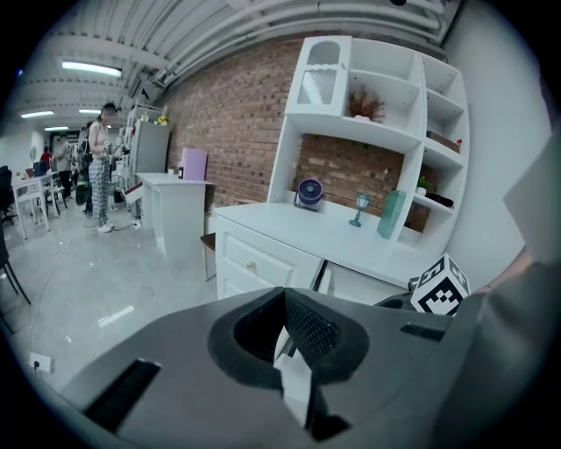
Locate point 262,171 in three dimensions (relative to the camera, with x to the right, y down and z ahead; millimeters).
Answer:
(-166, -438, 1077)

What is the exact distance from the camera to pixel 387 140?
527mm

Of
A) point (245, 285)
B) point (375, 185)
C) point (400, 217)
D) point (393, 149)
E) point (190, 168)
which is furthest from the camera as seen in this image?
point (190, 168)

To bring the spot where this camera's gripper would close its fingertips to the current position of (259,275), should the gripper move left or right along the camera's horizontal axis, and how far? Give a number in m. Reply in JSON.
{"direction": "left", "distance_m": 0.085}

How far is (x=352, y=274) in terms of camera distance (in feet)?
1.10

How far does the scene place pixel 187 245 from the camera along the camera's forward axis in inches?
47.84

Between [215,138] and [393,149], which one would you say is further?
[215,138]

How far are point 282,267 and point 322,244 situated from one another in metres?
0.13

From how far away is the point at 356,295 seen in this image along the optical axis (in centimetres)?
34.1

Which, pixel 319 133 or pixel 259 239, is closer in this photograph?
pixel 259 239

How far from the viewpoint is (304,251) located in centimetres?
33.6

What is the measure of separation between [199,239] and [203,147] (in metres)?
1.08

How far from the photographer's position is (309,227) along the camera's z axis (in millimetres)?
483

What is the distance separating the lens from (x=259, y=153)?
105.4cm

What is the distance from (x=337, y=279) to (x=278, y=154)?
2.143ft

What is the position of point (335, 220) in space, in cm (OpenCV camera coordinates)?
(29.5, -1.3, 70.6)

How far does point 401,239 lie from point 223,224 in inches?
34.29

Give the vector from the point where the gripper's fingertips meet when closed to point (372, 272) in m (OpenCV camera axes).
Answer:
(0.204, 0.063, 0.158)

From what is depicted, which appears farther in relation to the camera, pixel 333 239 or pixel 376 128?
pixel 376 128

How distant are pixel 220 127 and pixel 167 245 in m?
1.30

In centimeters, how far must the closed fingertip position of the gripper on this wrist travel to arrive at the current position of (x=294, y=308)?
2.7

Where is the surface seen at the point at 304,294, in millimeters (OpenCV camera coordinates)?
(18, 56, 96)

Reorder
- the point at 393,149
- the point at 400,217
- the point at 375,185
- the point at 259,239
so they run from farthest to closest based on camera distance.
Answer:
the point at 375,185 > the point at 393,149 > the point at 400,217 > the point at 259,239

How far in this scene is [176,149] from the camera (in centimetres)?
155.1

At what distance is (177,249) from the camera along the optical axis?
3.670ft

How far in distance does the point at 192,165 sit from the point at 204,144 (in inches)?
13.22

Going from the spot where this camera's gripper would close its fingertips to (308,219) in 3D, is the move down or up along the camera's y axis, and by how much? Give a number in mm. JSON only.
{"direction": "up", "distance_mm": 68}
